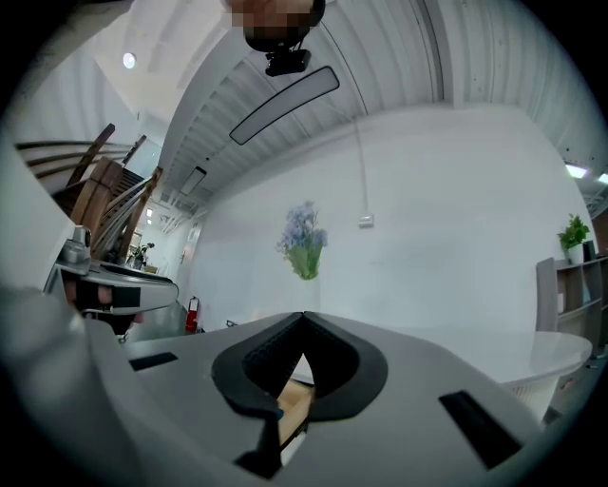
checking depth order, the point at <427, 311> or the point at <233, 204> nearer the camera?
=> The point at <427, 311>
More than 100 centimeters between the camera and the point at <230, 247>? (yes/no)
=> Yes
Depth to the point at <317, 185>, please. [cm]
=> 117 centimeters
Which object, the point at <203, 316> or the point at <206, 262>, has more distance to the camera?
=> The point at <206, 262>
